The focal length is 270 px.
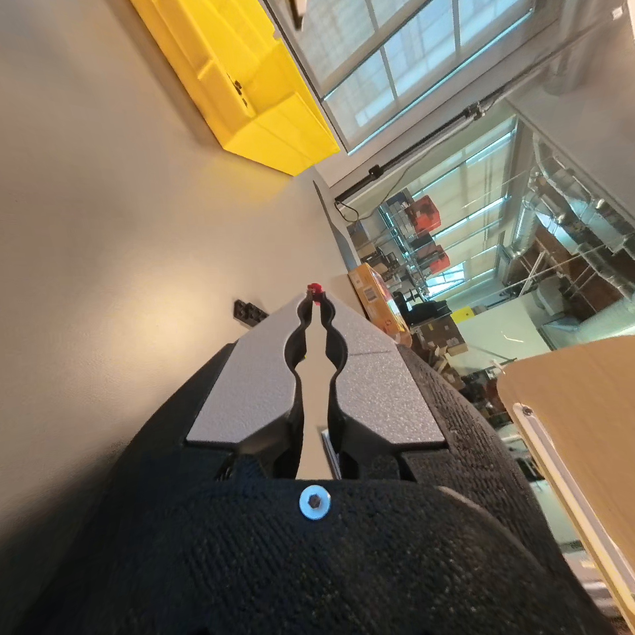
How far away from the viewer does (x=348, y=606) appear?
0.128ft

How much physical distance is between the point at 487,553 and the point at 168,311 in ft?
0.528

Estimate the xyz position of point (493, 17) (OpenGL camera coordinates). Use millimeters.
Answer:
(1682, 2869, -2549)

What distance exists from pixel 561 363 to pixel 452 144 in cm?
370.8

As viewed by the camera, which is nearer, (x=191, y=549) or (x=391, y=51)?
(x=191, y=549)

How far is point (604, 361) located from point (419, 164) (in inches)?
142.43

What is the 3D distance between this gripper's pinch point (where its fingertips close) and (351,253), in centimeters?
58.1

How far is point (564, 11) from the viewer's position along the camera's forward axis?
212.1cm

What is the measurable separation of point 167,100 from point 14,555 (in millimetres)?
335

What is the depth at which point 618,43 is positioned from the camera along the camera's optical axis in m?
2.301

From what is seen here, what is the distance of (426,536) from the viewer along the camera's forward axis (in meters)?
0.046

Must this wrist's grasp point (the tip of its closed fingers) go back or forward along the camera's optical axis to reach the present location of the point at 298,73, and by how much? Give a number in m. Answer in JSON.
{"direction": "forward", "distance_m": 0.333}

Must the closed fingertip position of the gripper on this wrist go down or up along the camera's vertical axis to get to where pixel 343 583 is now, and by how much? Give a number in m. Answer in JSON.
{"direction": "down", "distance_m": 0.054}

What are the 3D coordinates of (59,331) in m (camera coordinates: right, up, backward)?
(-0.101, -0.005, -0.105)

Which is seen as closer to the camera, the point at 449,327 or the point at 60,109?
the point at 60,109

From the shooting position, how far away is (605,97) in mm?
2385

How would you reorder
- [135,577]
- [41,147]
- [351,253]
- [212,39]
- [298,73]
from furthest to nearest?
[351,253], [298,73], [212,39], [41,147], [135,577]

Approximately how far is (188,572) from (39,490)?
0.078 meters

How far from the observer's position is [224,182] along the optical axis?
27.8 centimetres

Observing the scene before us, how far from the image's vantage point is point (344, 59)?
2497mm

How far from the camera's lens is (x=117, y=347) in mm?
120

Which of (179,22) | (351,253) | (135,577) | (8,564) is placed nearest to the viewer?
(135,577)

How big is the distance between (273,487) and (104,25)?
14.47 inches

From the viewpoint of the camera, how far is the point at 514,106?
278.9 centimetres

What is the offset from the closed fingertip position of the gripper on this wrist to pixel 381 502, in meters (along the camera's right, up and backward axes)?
(0.012, -0.048, 0.103)

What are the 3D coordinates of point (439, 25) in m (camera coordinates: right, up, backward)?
(1.142, 2.730, -2.490)
